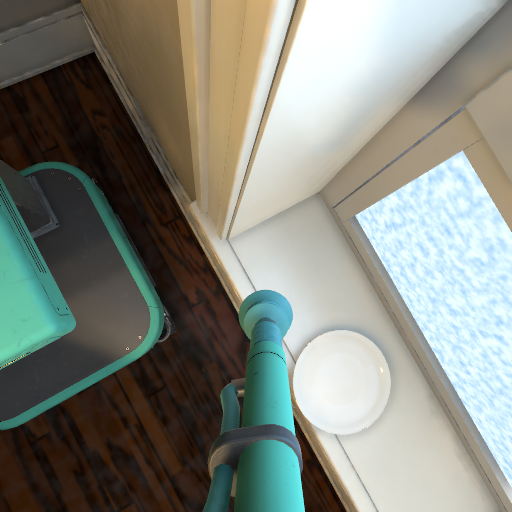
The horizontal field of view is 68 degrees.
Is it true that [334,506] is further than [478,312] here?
Yes

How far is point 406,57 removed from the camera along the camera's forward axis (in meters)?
0.301

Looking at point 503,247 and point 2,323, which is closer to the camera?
point 2,323

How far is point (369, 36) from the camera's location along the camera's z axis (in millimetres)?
231

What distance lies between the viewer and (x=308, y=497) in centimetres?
115.6

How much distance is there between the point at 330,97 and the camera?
29.6 centimetres

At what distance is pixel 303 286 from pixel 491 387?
1.183ft

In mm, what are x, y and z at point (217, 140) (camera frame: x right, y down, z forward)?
(-40, -121, 393)

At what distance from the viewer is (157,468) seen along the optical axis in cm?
111.2

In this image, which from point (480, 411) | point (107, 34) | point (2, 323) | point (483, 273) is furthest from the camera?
point (107, 34)

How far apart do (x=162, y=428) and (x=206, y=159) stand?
0.932m

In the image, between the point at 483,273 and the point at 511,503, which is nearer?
the point at 483,273

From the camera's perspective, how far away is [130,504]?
109.0 cm

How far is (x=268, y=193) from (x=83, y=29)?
1.034m

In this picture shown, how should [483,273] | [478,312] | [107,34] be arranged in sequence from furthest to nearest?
[107,34] → [478,312] → [483,273]

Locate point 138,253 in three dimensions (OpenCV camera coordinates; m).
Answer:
(-0.340, -0.007, 1.087)

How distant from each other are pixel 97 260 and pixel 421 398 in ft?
2.598

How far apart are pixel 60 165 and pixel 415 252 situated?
84.0 cm

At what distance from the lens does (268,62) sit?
0.681ft

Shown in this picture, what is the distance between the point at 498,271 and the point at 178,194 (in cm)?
90.5

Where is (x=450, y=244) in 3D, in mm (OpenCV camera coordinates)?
(273, -16, 529)

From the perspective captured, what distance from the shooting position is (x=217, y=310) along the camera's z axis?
47.00 inches

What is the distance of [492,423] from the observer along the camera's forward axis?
66.1 centimetres
